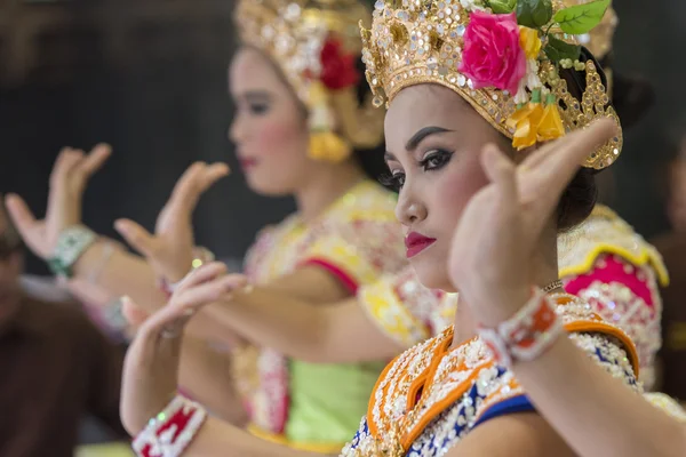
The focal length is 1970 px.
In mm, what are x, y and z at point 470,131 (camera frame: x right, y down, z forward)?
(125, -95, 1932)

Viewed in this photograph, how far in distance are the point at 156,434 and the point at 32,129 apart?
488 cm

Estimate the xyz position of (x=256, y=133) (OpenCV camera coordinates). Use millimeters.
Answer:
(-192, -213, 4392)

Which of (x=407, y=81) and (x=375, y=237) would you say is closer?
(x=407, y=81)

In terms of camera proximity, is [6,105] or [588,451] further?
[6,105]

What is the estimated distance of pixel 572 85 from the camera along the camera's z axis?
2.02 metres

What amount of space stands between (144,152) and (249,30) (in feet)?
8.43

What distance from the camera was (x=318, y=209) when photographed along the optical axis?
14.4 ft

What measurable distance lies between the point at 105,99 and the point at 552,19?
5.14 metres

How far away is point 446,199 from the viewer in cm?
192

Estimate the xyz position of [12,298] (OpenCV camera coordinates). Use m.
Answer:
(-0.77, 0.16, 4.56)

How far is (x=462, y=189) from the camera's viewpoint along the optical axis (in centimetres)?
191

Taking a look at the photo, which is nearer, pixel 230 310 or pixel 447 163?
pixel 447 163

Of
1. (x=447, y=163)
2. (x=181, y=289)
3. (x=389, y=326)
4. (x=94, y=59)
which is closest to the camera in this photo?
(x=447, y=163)

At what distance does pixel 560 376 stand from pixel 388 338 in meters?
1.86

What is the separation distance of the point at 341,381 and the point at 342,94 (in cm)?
67

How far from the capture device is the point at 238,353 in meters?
4.43

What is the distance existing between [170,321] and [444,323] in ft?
2.58

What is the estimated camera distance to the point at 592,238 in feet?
9.47

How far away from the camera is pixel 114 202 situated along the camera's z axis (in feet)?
23.0

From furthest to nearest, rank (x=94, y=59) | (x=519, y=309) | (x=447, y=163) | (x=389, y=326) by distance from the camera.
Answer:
(x=94, y=59), (x=389, y=326), (x=447, y=163), (x=519, y=309)

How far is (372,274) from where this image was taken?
3996mm

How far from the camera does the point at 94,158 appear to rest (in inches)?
151
